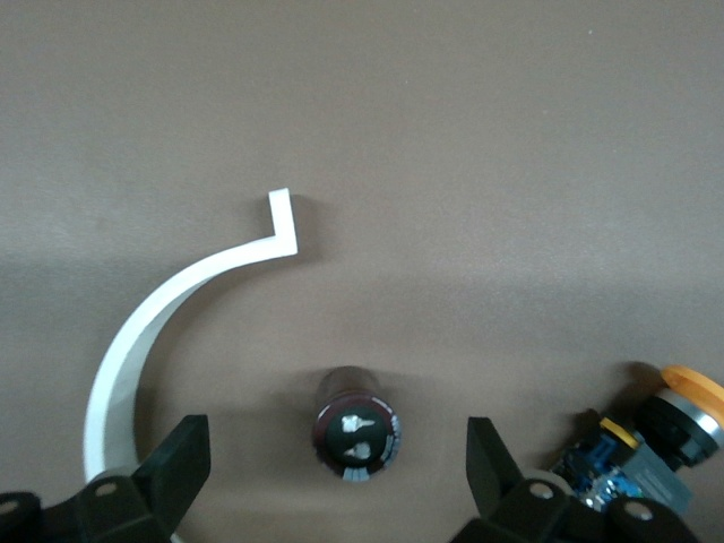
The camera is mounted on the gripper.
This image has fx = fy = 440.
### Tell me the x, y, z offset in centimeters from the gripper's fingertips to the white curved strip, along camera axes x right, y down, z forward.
(-7.0, -4.3, -0.2)

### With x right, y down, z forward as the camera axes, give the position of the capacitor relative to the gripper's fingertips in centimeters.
(0.7, -0.8, -1.8)

